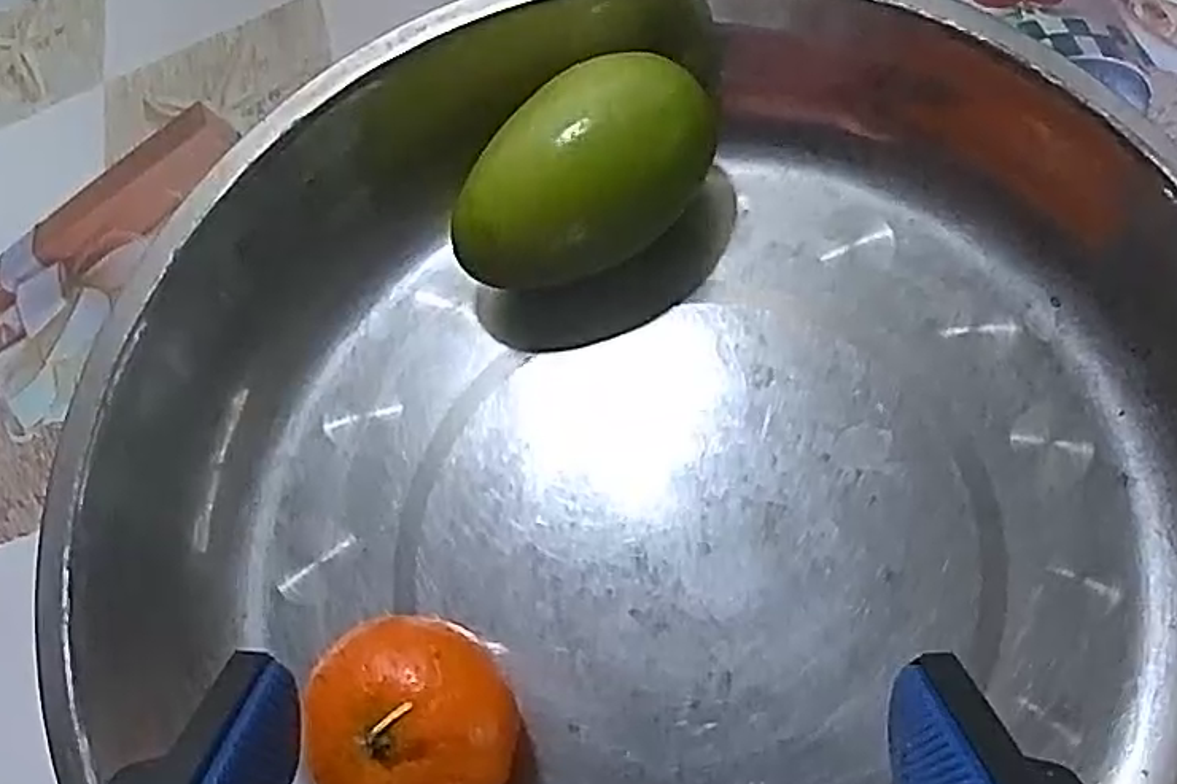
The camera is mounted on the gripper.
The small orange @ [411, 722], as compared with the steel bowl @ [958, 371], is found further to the left in the image.
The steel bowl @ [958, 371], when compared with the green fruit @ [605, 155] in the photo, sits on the right.
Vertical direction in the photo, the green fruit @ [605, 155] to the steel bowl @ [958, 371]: down.
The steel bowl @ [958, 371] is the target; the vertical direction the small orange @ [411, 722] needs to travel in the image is up.
